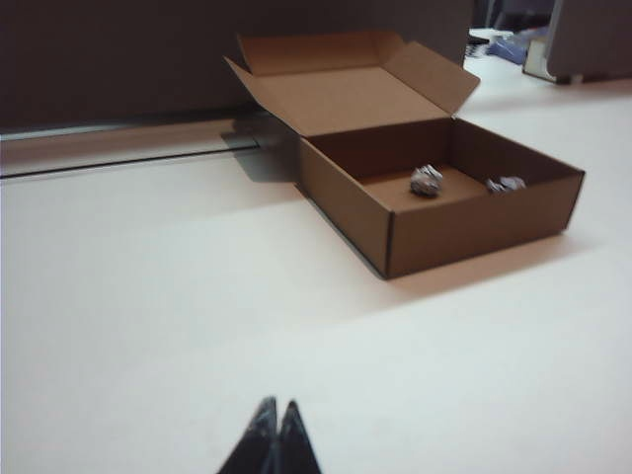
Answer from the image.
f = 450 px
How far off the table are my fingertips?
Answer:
The tips are 14.4 cm up.
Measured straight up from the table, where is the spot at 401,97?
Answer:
Its height is 6.9 cm.
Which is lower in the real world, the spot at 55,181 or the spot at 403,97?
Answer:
It's the spot at 55,181.
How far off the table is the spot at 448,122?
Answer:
It's 5.4 cm up.
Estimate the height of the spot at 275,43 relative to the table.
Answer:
Its height is 11.9 cm.
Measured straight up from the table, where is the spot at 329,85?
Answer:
Its height is 7.7 cm.
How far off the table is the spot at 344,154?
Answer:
It's 3.4 cm up.
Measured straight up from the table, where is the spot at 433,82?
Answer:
Its height is 8.3 cm.
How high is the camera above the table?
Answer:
It's 22.7 cm up.
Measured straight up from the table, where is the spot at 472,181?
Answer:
Its height is 0.0 cm.
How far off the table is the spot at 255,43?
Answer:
It's 12.0 cm up.
